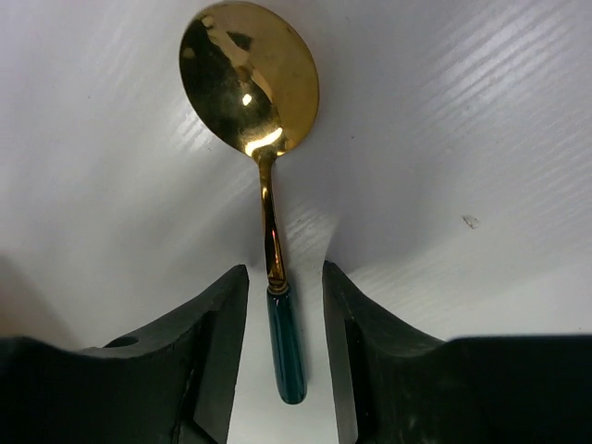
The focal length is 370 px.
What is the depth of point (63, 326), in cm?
20.1
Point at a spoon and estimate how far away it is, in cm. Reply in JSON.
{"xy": [250, 78], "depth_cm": 10.6}
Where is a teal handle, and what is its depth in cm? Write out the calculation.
Location: (290, 381)
Edges: (272, 348), (299, 344)
Apparent size = √((299 - 272)² + (348 - 344)²) = 27 px
Real size ≈ 1.3 cm
Depth = focal length × real size / apparent size = 370 × 1.3 / 27 = 17.8 cm
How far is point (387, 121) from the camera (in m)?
0.113
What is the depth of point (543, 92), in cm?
10.2
